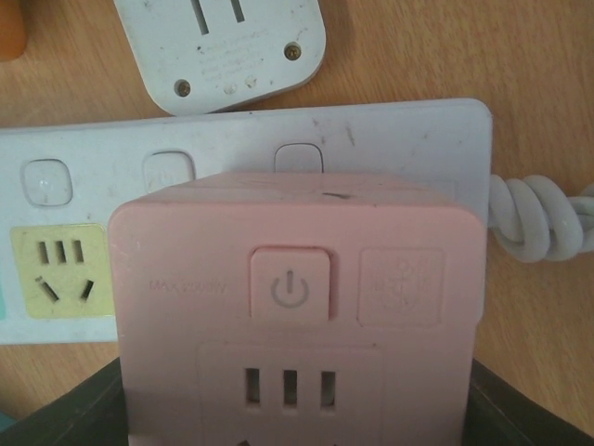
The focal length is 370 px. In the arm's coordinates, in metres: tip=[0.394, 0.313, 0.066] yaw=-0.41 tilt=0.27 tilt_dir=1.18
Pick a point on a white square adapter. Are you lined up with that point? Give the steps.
White square adapter: at (209, 56)
Spot straight below the gripper: (296, 349)
Gap right in the picture ≈ -0.030 m
Gap up in the picture ≈ 0.082 m
Picture right, in the arm's axes = (cos(yaw), sin(yaw)) = (cos(-0.41), sin(-0.41)) = (0.917, -0.399)
Picture up, in the arm's axes = (-sin(yaw), cos(yaw)) = (0.399, 0.917)
Move = gap right × picture right + gap up × picture up = -0.030 × (0.917, -0.399) + 0.082 × (0.399, 0.917) = (0.005, 0.087) m
New position = tip + move = (0.394, 0.313) + (0.005, 0.087) = (0.399, 0.400) m
Distance to move = √(0.005² + 0.087²) = 0.087 m
Lined up (within 0.02 m)? 0.087 ≥ 0.02, so no
